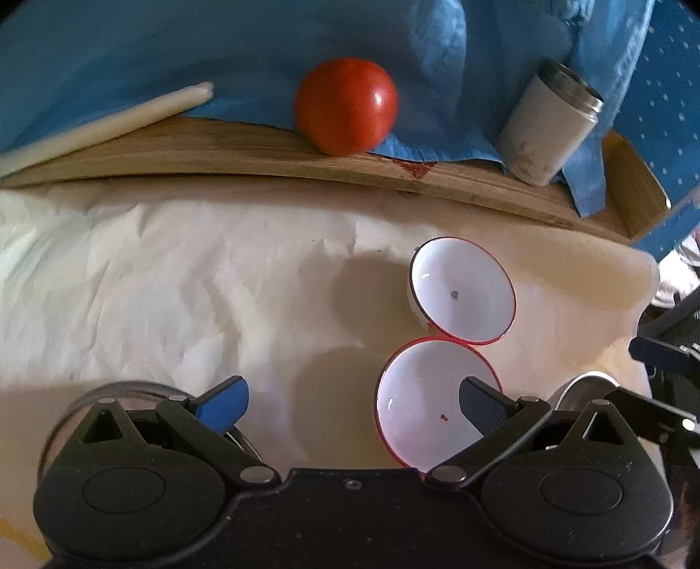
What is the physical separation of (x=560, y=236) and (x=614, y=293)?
10.4cm

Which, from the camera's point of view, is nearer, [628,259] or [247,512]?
[247,512]

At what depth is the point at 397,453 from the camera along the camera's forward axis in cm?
17.9

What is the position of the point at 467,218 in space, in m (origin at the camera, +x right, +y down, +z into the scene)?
(0.102, -0.075, 0.274)

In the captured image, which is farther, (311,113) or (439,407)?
(439,407)

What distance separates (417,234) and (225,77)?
0.21 m

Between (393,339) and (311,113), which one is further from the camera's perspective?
(393,339)

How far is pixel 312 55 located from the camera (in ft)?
0.61

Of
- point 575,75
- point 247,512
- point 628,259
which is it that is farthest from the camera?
point 628,259

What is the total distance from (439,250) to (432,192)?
45 millimetres

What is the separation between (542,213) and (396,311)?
159 millimetres

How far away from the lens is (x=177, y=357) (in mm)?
198

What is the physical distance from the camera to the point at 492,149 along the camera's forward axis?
240 mm

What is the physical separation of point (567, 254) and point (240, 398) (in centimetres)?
30.4

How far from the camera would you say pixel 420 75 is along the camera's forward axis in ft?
0.67

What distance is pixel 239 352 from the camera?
0.686 feet

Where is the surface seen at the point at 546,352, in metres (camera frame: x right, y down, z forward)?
(0.174, 0.045, 0.257)

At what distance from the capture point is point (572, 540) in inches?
1.36

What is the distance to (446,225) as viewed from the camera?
28.1cm

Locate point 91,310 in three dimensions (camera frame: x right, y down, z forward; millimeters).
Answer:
(-202, 6, 195)

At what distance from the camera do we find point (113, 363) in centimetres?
18.3

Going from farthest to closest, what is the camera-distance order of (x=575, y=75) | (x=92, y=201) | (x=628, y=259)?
(x=628, y=259), (x=92, y=201), (x=575, y=75)

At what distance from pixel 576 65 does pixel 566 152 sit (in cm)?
8.5
